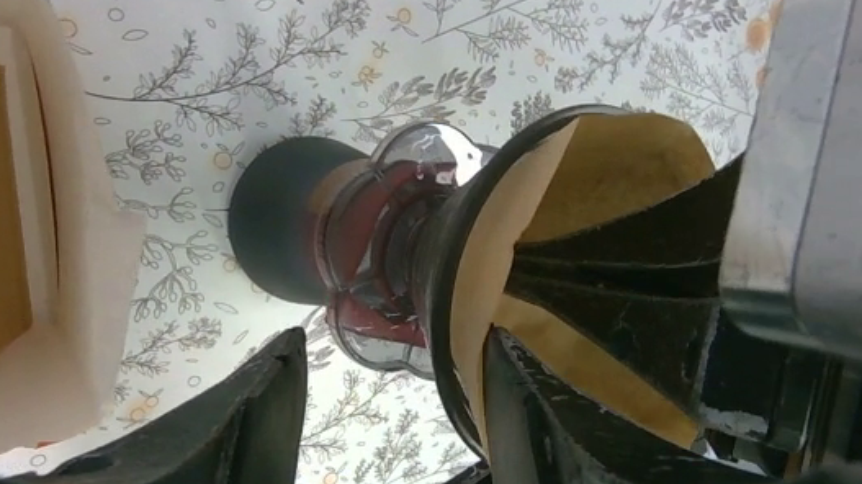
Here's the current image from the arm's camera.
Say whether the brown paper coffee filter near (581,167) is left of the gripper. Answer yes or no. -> no
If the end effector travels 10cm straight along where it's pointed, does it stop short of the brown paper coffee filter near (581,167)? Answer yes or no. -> no
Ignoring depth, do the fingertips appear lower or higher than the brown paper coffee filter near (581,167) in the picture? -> lower
